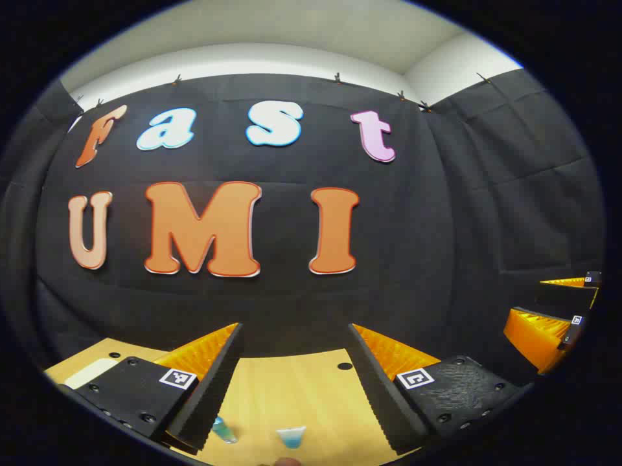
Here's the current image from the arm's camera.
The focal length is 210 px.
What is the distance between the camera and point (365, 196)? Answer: 494 millimetres.
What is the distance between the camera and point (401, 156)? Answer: 532 millimetres.
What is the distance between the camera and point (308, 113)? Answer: 459 millimetres.
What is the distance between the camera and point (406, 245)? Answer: 529 millimetres.
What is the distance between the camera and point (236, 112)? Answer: 404 millimetres.
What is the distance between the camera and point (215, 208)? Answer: 378 millimetres.
